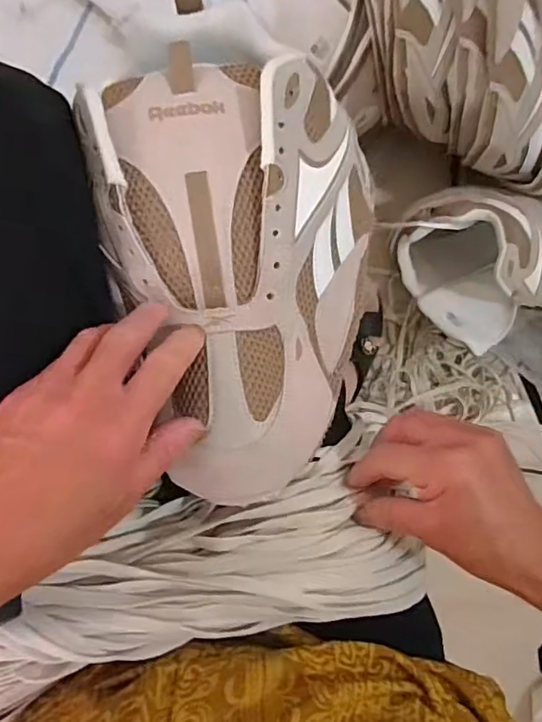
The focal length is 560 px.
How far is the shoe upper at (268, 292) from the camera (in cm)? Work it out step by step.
Edges: (174, 48), (298, 475)
True size ≈ 24.0 cm
Size in pixels = √((298 − 174)² + (475 − 48)²) = 445 px
Depth = focal length × true size ÷ size in pixels = 560 × 24.0 ÷ 445 = 30.2 cm
